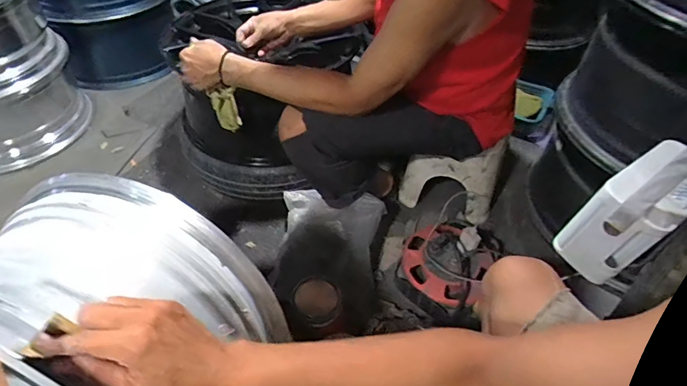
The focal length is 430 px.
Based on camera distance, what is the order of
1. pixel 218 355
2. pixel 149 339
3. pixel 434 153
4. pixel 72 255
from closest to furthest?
pixel 149 339 → pixel 218 355 → pixel 72 255 → pixel 434 153

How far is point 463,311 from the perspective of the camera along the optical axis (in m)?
0.92

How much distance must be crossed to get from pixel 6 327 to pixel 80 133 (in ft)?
3.99

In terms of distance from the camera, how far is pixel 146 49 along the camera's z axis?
4.919ft

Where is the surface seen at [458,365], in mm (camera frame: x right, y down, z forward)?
(99, 149, 385)

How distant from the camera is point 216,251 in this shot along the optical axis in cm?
53.2

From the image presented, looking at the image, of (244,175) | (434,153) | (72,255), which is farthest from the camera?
(244,175)

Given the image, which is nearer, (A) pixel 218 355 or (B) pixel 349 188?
(A) pixel 218 355

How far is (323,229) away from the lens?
1.00m

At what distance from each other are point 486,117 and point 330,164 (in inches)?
13.03

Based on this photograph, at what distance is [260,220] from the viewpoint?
44.42 inches

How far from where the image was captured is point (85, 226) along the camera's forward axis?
1.616ft

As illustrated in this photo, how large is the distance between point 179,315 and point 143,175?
0.95 metres

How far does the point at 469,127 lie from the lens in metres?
0.89

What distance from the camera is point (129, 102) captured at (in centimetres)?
141.5

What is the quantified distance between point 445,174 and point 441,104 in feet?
0.84

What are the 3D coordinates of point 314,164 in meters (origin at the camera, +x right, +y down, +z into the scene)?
(-0.058, -0.057, 0.863)

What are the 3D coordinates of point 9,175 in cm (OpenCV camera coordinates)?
(-103.3, -5.5, 131.2)

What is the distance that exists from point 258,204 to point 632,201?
810 millimetres

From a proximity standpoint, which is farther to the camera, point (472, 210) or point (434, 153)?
point (472, 210)

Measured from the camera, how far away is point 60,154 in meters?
1.40

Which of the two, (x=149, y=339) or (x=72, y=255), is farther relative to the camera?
(x=72, y=255)

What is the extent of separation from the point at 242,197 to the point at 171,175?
246mm
